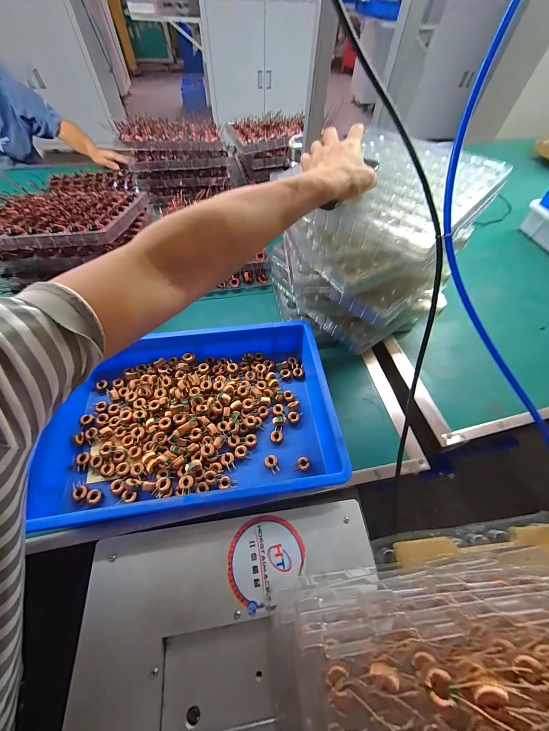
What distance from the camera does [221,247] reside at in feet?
0.900

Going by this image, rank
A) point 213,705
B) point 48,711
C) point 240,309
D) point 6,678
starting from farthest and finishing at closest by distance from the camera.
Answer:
point 240,309, point 48,711, point 213,705, point 6,678

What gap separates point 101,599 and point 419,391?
56.0 cm

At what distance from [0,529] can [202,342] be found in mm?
345

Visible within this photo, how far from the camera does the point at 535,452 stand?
106.4 cm

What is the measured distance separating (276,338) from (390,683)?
1.468 feet

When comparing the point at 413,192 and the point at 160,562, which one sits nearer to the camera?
the point at 160,562

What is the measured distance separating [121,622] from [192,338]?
39.0cm

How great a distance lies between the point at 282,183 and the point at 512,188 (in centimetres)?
113.2

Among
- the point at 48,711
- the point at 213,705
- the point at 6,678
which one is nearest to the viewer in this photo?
the point at 6,678

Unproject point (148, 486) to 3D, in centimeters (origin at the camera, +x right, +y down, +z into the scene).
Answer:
(-18.5, 17.8, 39.2)

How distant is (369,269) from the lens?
1.472 feet

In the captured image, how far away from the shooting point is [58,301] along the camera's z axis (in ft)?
0.679

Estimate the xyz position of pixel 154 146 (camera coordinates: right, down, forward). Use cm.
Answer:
(-30.7, -56.1, 68.6)

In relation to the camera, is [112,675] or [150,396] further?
[150,396]

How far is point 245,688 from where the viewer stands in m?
0.287

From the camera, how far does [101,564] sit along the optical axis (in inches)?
12.94

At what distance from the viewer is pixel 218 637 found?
30.9cm

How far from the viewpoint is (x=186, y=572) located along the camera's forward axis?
330 millimetres

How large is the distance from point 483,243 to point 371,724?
1.019m

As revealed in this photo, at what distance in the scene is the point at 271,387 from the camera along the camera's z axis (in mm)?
497

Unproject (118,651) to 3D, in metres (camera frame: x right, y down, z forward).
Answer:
(-0.171, 0.313, 0.293)

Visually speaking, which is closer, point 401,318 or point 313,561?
point 313,561
